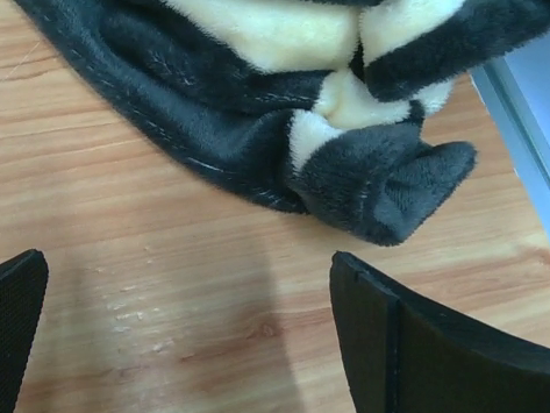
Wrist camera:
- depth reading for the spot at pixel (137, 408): 0.158 m
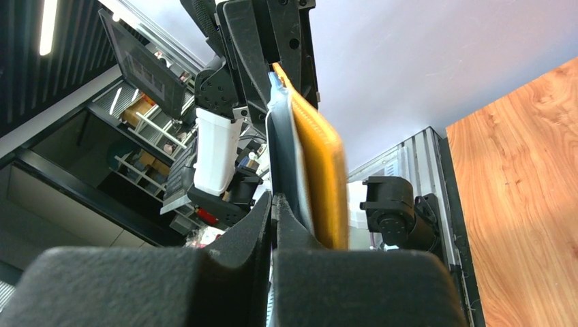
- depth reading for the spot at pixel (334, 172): 0.105 m
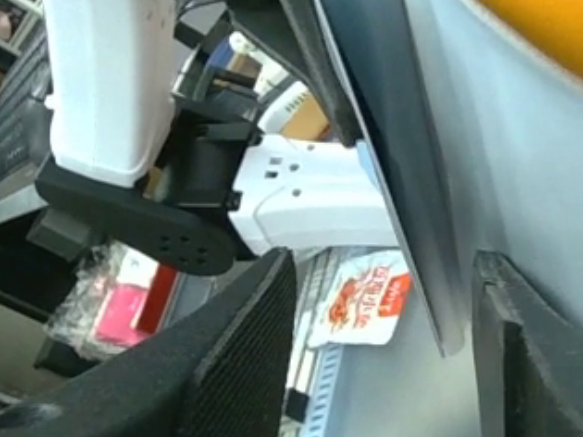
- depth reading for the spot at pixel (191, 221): 0.478 m
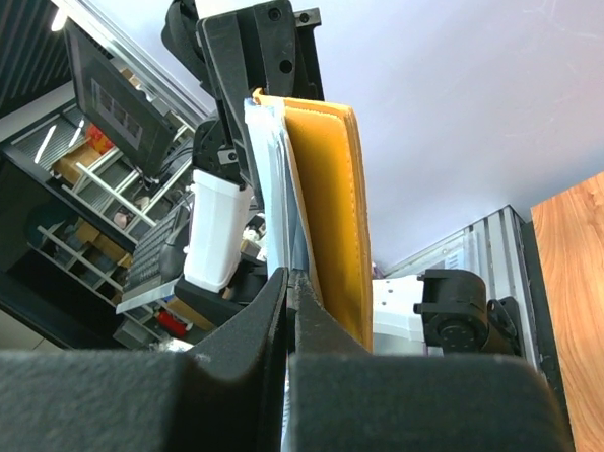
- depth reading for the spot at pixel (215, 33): 0.258 m
